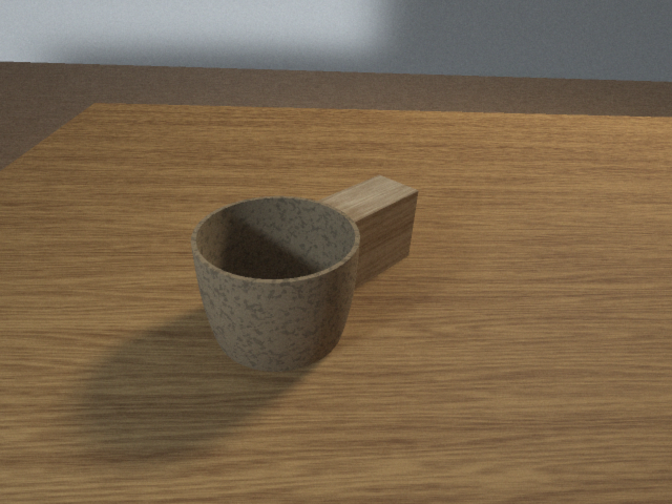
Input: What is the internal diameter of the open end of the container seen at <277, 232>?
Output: 4.5 in
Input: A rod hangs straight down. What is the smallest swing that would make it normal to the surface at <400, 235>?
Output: 90 deg
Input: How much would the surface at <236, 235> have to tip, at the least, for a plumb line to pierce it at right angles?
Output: 88 deg
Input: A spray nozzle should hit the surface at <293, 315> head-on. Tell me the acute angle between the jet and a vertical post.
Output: 88 deg
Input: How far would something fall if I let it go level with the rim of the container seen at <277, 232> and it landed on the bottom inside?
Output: 3.4 in
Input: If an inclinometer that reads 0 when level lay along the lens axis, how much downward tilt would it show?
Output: 33 deg
